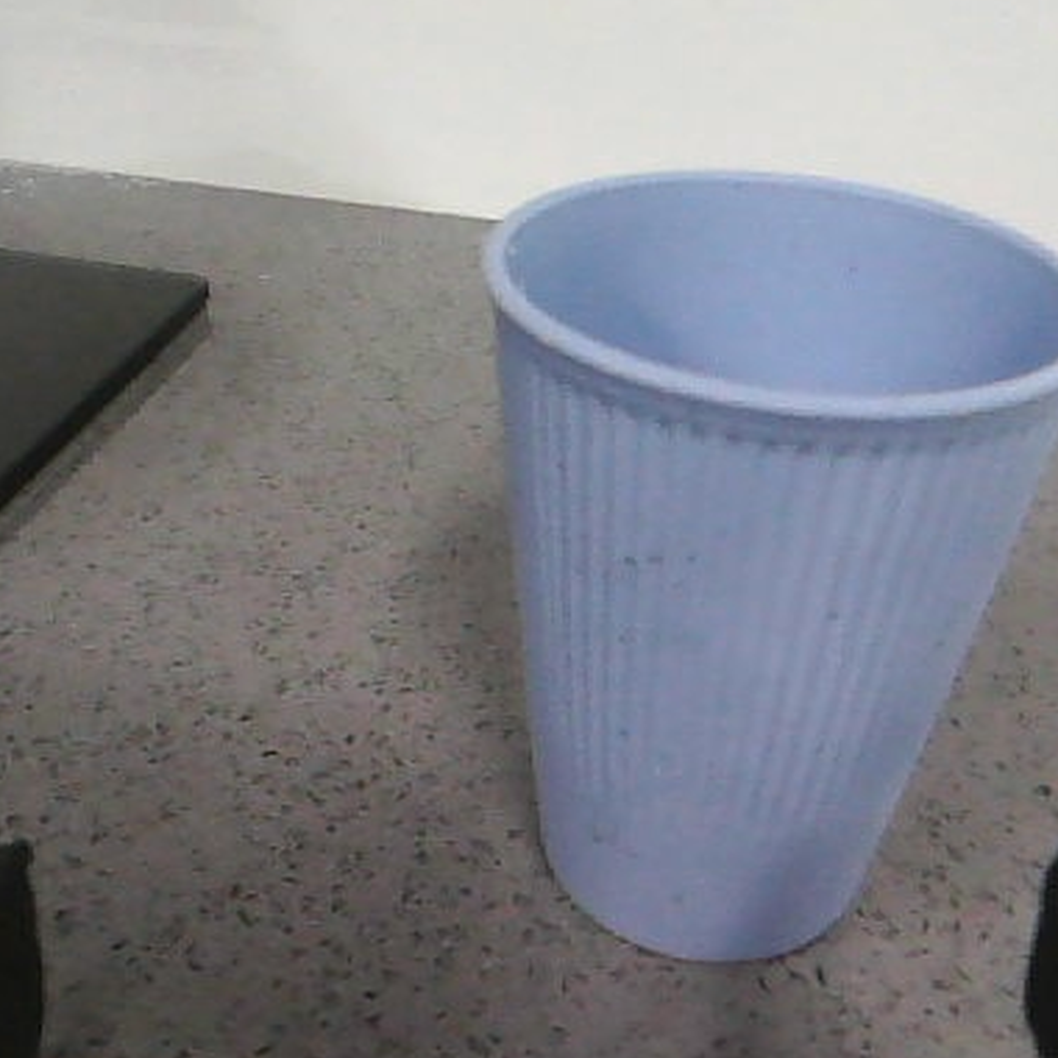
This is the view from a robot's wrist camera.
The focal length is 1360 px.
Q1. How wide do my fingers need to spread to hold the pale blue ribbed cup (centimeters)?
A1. 6.8 cm

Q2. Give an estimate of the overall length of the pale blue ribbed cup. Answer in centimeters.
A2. 11.3 cm

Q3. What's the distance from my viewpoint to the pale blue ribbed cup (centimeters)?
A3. 15.7 cm

